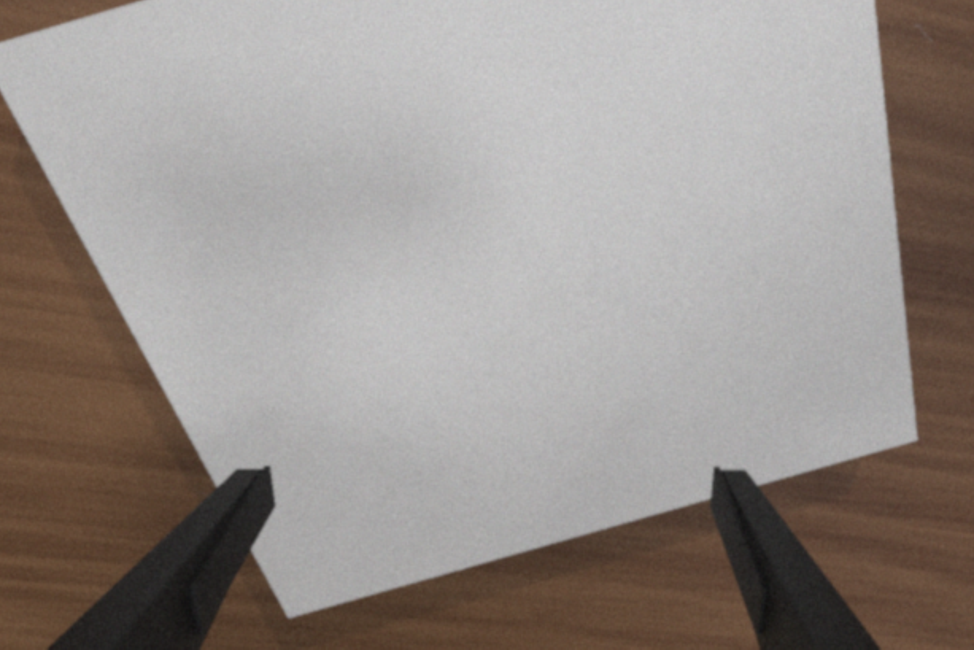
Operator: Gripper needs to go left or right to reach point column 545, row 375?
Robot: Right
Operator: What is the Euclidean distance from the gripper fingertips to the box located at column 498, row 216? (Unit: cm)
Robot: 7.7cm
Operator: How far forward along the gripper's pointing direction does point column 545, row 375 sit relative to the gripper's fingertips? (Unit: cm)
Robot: 6.5cm
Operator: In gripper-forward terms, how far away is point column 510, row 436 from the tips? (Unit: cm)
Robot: 6.5cm
